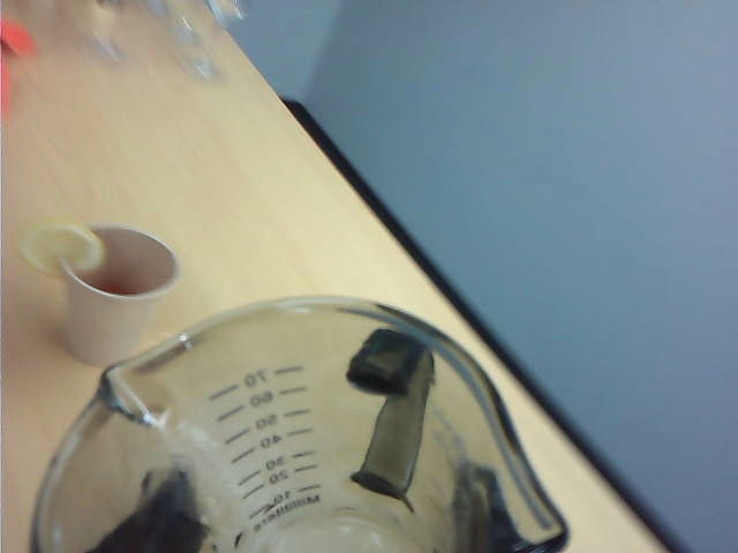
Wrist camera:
Prompt: Please identify which of the point at column 588, row 207 and the lemon slice at column 52, row 244 is nearest the camera.
Response: In the comparison between the point at column 588, row 207 and the lemon slice at column 52, row 244, the closer to the camera is the lemon slice at column 52, row 244.

Prompt: Please identify which of the point at column 277, row 22 and the point at column 700, row 220 is nearest the camera.
Response: In the comparison between the point at column 277, row 22 and the point at column 700, row 220, the closer to the camera is the point at column 700, row 220.

Prompt: Please identify which of the point at column 164, row 126 and the point at column 657, row 460 is nearest the camera.
Response: In the comparison between the point at column 164, row 126 and the point at column 657, row 460, the closer to the camera is the point at column 164, row 126.

Prompt: Please identify which of the point at column 88, row 62 and the point at column 383, row 21 is nearest the camera.
Response: In the comparison between the point at column 88, row 62 and the point at column 383, row 21, the closer to the camera is the point at column 88, row 62.

Prompt: Measure the point at column 657, row 460 to the lemon slice at column 52, row 244, straight line. [cm] Roughly is fine.
Response: The point at column 657, row 460 and the lemon slice at column 52, row 244 are 136 centimetres apart.

Prompt: How far from the point at column 383, row 21 is the point at column 588, row 207? [cm] Roughly is fine.
Response: The real-world distance between the point at column 588, row 207 and the point at column 383, row 21 is approximately 104 centimetres.

Prompt: How far from the point at column 277, row 22 is the point at column 700, row 220? [cm] Roughly is fine.
Response: In the real scene, the point at column 700, row 220 and the point at column 277, row 22 are separated by 174 centimetres, point to point.

